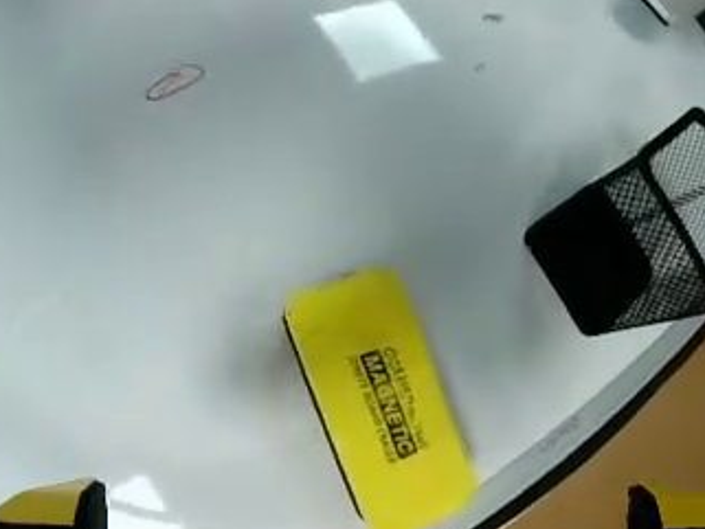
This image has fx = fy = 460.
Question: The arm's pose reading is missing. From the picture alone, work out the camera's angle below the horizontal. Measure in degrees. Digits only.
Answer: 72

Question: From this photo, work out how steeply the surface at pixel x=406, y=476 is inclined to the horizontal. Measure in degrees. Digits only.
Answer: 4

